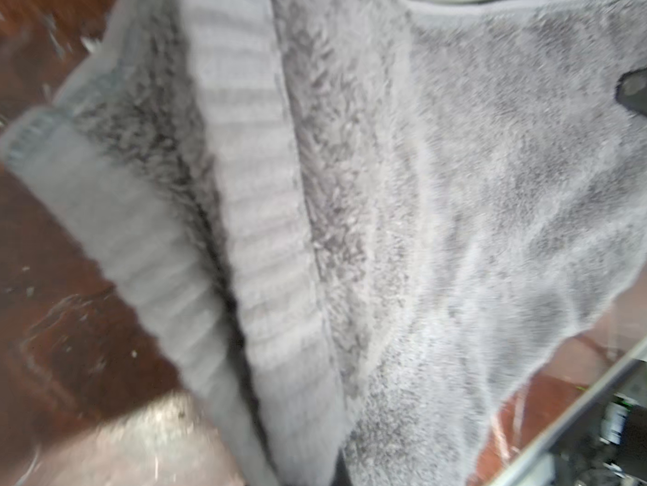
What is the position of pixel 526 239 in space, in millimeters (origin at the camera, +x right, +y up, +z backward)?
(117, 2, -191)

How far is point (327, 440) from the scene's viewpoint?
7.6 centimetres

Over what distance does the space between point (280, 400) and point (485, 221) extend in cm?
13.3

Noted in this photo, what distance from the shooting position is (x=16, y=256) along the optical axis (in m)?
0.10

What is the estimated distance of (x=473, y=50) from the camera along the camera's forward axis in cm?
14.0

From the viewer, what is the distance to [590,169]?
0.21 m

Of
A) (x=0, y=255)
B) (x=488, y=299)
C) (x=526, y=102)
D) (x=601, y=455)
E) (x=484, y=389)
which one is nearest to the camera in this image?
(x=0, y=255)

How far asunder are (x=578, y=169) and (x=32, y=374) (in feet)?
0.96

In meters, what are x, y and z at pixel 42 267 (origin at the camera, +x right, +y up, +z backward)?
(-0.102, -0.008, -0.104)

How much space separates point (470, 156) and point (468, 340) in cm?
10.1

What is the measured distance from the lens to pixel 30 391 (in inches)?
4.04

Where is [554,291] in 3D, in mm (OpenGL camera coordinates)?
(173, -34, -247)

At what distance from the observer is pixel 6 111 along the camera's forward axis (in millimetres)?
99

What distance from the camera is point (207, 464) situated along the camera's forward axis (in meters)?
0.14

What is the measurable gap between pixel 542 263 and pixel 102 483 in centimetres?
26.5

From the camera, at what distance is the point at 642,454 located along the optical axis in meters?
0.31

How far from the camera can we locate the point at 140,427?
0.12 metres

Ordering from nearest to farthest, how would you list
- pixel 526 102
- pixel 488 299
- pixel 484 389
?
pixel 526 102 < pixel 488 299 < pixel 484 389

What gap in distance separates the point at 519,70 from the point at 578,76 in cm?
5.6

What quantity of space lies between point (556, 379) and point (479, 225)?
0.23 m

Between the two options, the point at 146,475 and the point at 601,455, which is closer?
the point at 146,475

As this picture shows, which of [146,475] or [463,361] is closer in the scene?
[146,475]

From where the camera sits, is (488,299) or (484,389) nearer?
(488,299)
